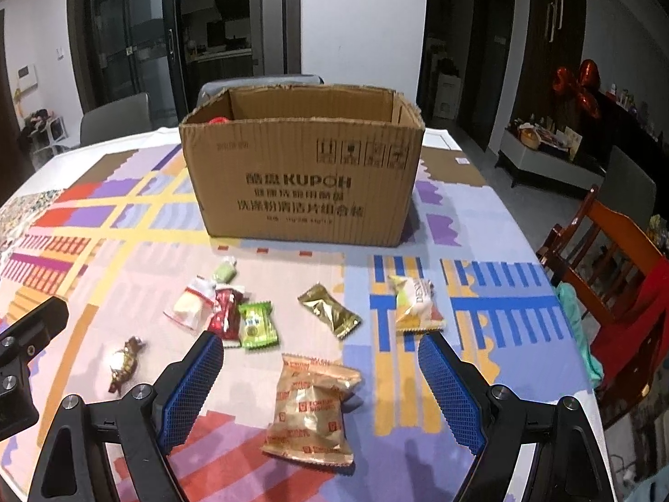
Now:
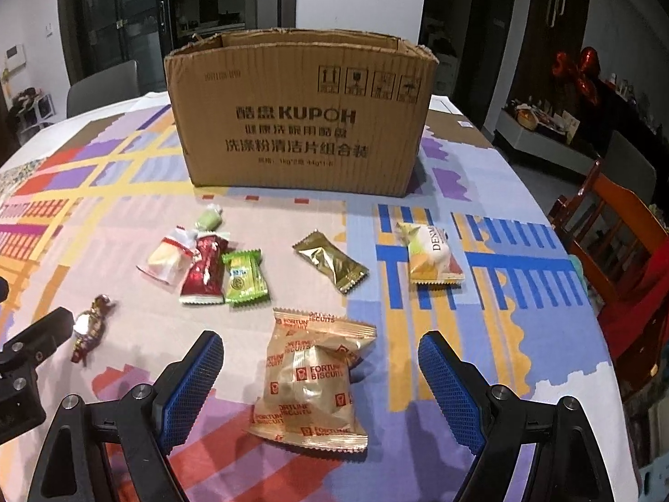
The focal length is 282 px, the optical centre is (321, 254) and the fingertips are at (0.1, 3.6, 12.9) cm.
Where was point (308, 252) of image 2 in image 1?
[311, 304]
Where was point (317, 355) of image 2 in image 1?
[315, 393]
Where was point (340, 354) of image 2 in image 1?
[333, 392]
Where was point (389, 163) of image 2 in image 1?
[382, 220]
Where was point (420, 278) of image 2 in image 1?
[405, 326]
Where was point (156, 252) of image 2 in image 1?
[180, 301]
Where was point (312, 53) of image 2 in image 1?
[311, 128]
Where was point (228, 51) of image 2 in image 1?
[236, 124]
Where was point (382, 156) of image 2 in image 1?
[376, 215]
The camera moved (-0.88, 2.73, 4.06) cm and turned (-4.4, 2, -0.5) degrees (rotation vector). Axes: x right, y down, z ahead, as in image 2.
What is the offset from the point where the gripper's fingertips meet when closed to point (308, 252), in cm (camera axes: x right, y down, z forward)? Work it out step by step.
In image 1: (311, 304)
Lens distortion: small
Corrected for the turn = (311, 304) rotated by (4.4, -2, 0.5) degrees = (301, 282)
Disparity in y = 282 - 252 = 30 px
Pixels from centre = 282 - 254 = 28 px
Depth = (focal length · move down - pixels from centre · move ahead) / disparity = (282 · 2.73 - 28 · 4.06) / 30 = (769.86 - 113.68) / 30 = 656.18 / 30 = 21.9 cm
Right of the camera = (x - centre x) · depth / focal length = (308 - 321) · 21.9 / 282 = -1.0 cm
Down from the camera = (y - centre y) · depth / focal length = (252 - 254) · 21.9 / 282 = -0.2 cm
From the fingertips = (right, down, depth) - fingertips = (-1.0, -0.2, 21.9) - (0.1, 3.6, 12.9) = (-1.1, -3.8, 9.0) cm
Between the fingers? no
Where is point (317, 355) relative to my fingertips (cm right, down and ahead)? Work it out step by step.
In image 1: (315, 393)
Lens distortion: small
Corrected for the turn = (315, 393) rotated by (4.4, -2, 0.5) degrees = (304, 367)
Disparity in x = 304 - 317 = -13 px
Pixels from centre = 304 - 321 = -17 px
Depth = (focal length · move right - pixels from centre · move ahead) / disparity = (282 · (-0.88) - (-17) · 4.06) / (-13) = (-248.16 - (-69.02)) / (-13) = -179.14 / (-13) = 13.8 cm
Right of the camera ≈ -0.2 cm
Down from the camera ≈ 5.2 cm
From the fingertips = (right, down, depth) - fingertips = (-0.2, 5.2, 13.8) - (0.1, 3.6, 12.9) = (-0.3, 1.6, 0.9) cm
Between the fingers? maybe
